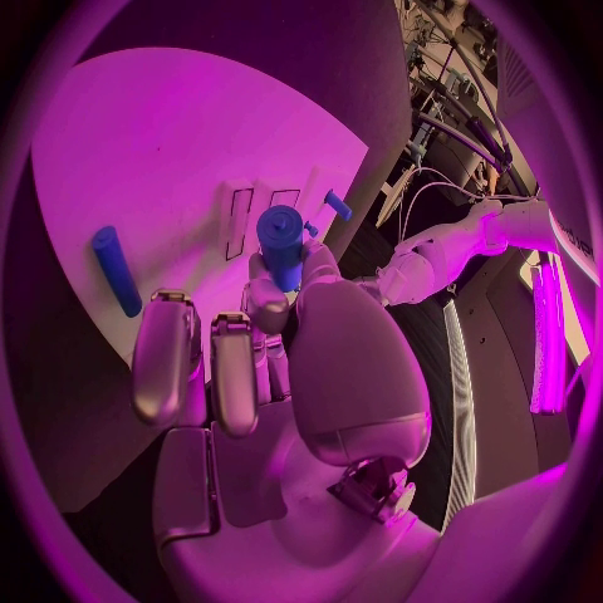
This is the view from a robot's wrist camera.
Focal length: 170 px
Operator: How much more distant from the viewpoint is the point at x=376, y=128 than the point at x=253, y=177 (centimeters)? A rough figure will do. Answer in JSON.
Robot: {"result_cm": 10}
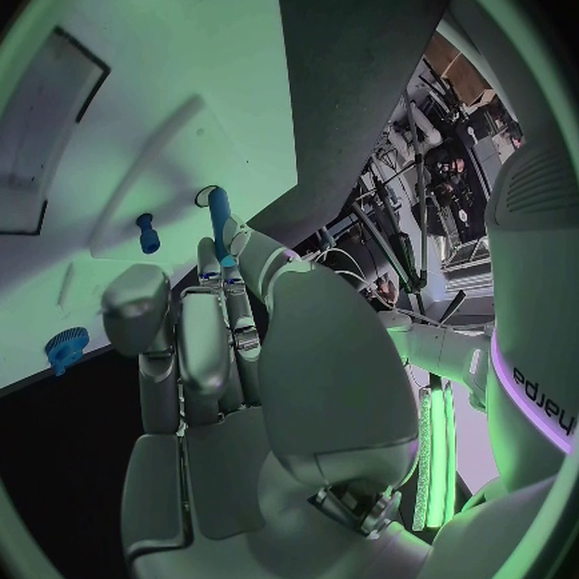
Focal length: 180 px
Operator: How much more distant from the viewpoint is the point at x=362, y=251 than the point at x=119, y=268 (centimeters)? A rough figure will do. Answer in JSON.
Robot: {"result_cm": 134}
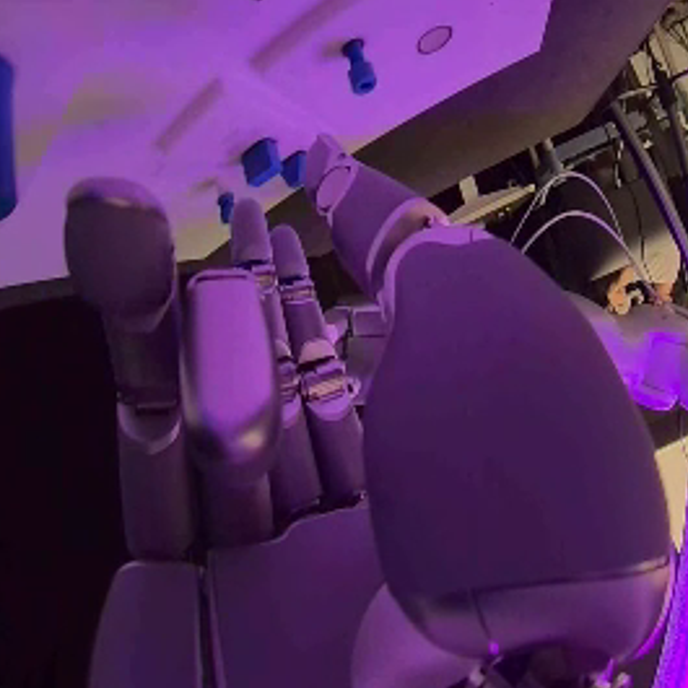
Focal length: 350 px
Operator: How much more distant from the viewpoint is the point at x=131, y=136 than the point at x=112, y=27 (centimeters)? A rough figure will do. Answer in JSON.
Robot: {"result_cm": 6}
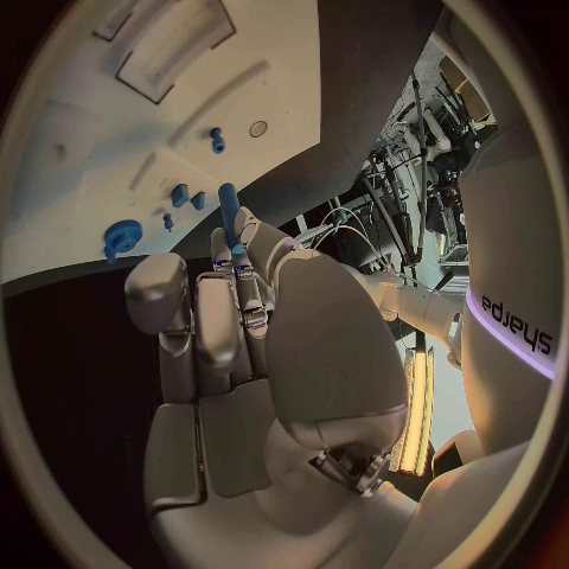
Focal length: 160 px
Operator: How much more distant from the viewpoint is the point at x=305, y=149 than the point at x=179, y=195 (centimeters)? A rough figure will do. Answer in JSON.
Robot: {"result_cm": 7}
